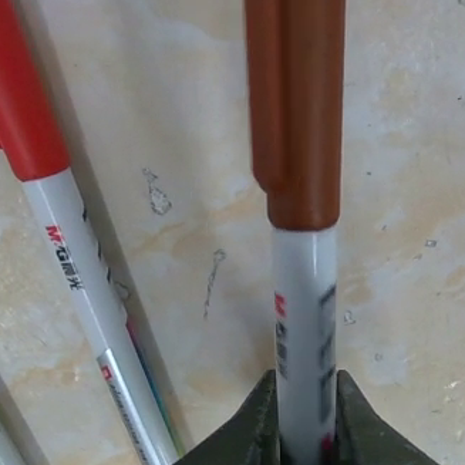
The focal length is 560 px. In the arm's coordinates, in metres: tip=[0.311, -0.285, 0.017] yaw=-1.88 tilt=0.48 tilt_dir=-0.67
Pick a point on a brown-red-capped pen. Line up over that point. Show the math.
Brown-red-capped pen: pixel (293, 7)
Spot straight below the gripper: (307, 377)
Gap right in the picture ≈ -0.011 m
Gap up in the picture ≈ 0.085 m
Picture right, in the arm's axes = (cos(yaw), sin(yaw)) = (cos(-1.88), sin(-1.88)) = (-0.304, -0.953)
Picture up, in the arm's axes = (-sin(yaw), cos(yaw)) = (0.953, -0.304)
Move = gap right · picture right + gap up · picture up = -0.011 · (-0.304, -0.953) + 0.085 · (0.953, -0.304) = (0.084, -0.015) m
Target = tip + move = (0.311, -0.285) + (0.084, -0.015) = (0.395, -0.300) m
Length of the move = √(0.084² + (-0.015)²) = 0.085 m
Already lined up (within 0.02 m)? 0.085 ≥ 0.02, so no
